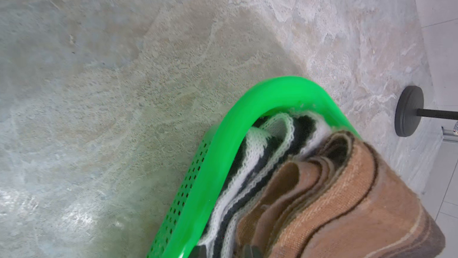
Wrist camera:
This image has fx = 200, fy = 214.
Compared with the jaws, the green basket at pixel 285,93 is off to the right.
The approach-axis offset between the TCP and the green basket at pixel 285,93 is 0.078 m.
